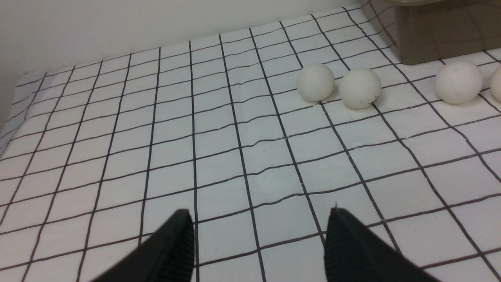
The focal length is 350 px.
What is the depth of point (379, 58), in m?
0.430
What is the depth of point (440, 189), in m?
0.279
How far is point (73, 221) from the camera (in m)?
0.325
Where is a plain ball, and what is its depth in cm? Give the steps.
Pixel: (315, 80)
Endpoints: (297, 88), (334, 76)
Size in pixels = sqrt((334 - 297)^2 + (88 - 76)^2) = 39 px
True size: about 4.1 cm
Distance = focal length * true size / size in pixels = 350 * 4.1 / 39 = 36.8 cm
